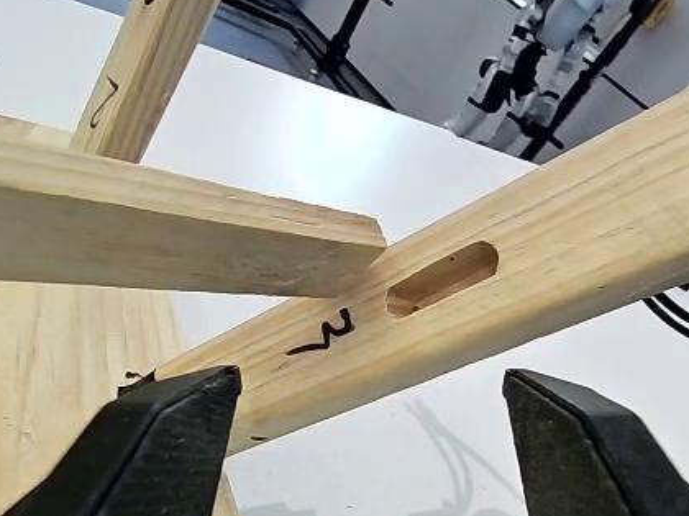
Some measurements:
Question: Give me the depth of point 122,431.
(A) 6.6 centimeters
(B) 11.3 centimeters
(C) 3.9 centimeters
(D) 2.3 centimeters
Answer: A

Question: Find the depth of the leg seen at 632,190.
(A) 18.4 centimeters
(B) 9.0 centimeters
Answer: B

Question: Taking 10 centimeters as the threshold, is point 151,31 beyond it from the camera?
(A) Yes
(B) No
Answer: A

